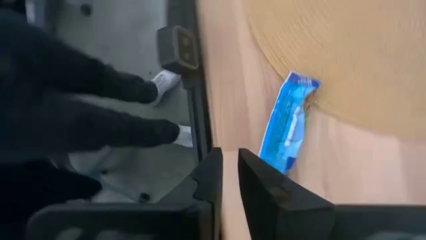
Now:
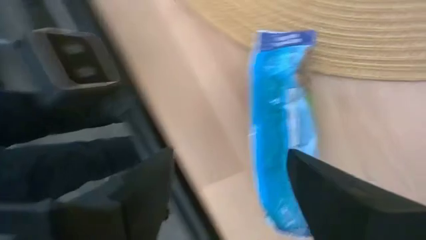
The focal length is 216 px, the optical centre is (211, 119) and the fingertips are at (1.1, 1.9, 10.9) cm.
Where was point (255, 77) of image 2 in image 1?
[281, 94]
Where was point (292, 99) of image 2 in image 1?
[297, 112]
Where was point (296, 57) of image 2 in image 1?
[306, 91]
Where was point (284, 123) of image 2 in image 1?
[288, 124]
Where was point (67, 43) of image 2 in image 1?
[183, 37]
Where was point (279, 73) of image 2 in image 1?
[294, 96]
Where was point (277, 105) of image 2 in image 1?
[288, 112]
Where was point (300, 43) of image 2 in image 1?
[311, 85]
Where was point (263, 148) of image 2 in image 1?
[272, 132]
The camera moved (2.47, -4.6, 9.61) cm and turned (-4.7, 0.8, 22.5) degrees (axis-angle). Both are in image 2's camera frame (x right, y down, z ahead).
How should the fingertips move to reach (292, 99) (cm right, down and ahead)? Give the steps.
Match in image 1: (297, 112)
Lens distortion: small
With the camera's turn undone = (297, 112) rotated by (4.7, -0.8, -22.5) degrees = (282, 63)
Disparity in y = 63 - 99 = -36 px
Pixels from centre = 63 - 119 = -56 px
Depth = (focal length * move down - pixels from centre * move ahead) / disparity = (216 * (-4.6) - (-56) * 9.61) / (-36) = (-993.6 - (-538.16)) / (-36) = -455.44 / (-36) = 12.7 cm
Right of the camera = (x - centre x) * depth / focal length = (292 - 211) * 12.7 / 216 = 4.8 cm
Down from the camera = (y - centre y) * depth / focal length = (99 - 119) * 12.7 / 216 = -1.2 cm
Offset = (right, down, depth) - fingertips = (4.8, -1.2, 12.7) - (1.1, 1.9, 10.9) = (3.7, -3.1, 1.8) cm
Between the fingers? no
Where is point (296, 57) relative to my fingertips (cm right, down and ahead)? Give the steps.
Match in image 1: (306, 91)
Lens distortion: small
With the camera's turn undone = (306, 91) rotated by (4.7, -0.8, -22.5) degrees = (283, 39)
Disparity in y = 39 - 57 = -18 px
Pixels from centre = 39 - 119 = -80 px
Depth = (focal length * move down - pixels from centre * move ahead) / disparity = (216 * (-4.6) - (-80) * 9.61) / (-18) = (-993.6 - (-768.8)) / (-18) = -224.8 / (-18) = 12.5 cm
Right of the camera = (x - centre x) * depth / focal length = (296 - 211) * 12.5 / 216 = 4.9 cm
Down from the camera = (y - centre y) * depth / focal length = (57 - 119) * 12.5 / 216 = -3.6 cm
Offset = (right, down, depth) - fingertips = (4.9, -3.6, 12.5) - (1.1, 1.9, 10.9) = (3.8, -5.5, 1.6) cm
Between the fingers? no
